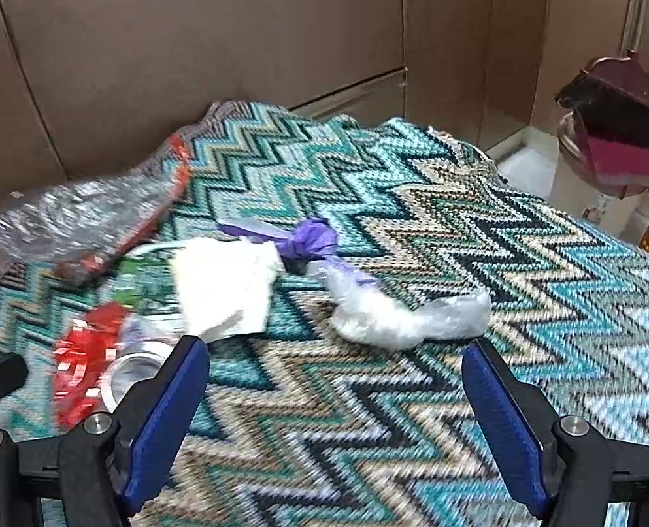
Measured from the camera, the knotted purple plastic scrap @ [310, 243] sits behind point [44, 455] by 0.211 m.
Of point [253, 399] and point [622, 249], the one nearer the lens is point [253, 399].
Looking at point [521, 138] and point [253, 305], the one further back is point [521, 138].
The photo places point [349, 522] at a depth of 0.177 m.
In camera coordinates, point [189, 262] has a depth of 0.256 m.
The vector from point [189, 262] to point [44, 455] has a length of 0.196 m.
